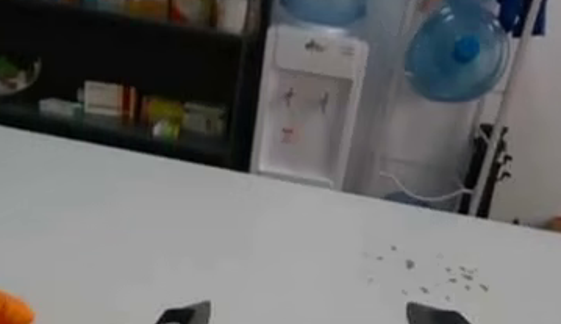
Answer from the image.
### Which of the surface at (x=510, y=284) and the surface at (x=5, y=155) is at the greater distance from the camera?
The surface at (x=5, y=155) is the more distant one.

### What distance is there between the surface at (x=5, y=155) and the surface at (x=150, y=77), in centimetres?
Roughly 136.3 centimeters.

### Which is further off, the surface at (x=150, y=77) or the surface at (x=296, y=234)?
Looks like the surface at (x=150, y=77).

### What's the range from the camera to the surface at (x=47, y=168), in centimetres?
The depth is 58.4 centimeters.

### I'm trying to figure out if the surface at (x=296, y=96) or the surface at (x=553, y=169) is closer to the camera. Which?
The surface at (x=296, y=96) is closer.

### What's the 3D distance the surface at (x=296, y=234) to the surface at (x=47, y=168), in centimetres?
Around 29.2 centimeters.

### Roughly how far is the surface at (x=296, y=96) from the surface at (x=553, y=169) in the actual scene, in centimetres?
~104.8 centimeters

